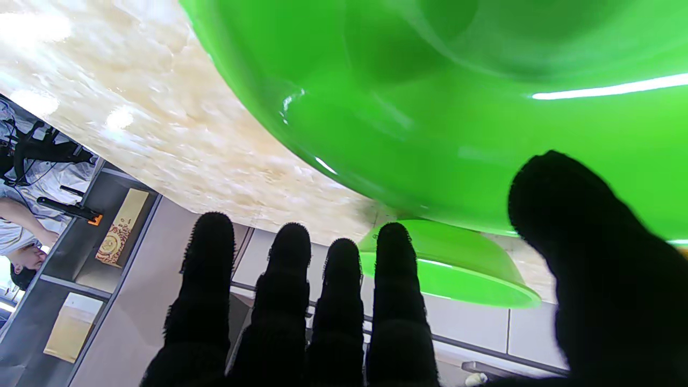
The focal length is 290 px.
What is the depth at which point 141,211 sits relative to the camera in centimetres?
63.3

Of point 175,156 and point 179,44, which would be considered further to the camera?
point 175,156

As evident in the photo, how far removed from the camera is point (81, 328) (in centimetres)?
54.3

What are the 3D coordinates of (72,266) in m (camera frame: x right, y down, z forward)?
(-0.519, 0.149, 0.581)

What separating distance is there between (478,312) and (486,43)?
0.47 m

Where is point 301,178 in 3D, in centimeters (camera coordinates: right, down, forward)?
(-2.9, -1.3, 29.0)

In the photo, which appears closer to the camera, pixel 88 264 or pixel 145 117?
pixel 145 117

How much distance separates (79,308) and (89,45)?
0.58 m

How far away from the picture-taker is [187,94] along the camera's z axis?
0.703 ft

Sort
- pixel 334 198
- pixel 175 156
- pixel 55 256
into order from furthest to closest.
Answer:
pixel 55 256
pixel 175 156
pixel 334 198

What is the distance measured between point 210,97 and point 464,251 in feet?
0.73

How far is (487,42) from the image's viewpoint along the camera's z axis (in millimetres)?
120

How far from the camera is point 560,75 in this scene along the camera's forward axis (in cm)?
12.3

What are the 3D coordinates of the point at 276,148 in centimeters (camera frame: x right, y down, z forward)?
(-4.7, -3.7, 25.0)

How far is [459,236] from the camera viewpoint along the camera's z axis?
0.801 feet

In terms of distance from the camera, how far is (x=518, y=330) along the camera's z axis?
458 millimetres

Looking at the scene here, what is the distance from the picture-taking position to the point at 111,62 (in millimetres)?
208

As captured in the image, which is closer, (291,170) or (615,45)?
(615,45)

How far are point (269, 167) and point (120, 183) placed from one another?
1.776 ft

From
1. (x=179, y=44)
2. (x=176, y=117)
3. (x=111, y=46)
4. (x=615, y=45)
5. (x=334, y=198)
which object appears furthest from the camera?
(x=334, y=198)

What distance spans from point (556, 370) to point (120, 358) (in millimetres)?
708

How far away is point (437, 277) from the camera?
33.5 cm

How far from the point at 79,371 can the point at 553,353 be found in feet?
2.60
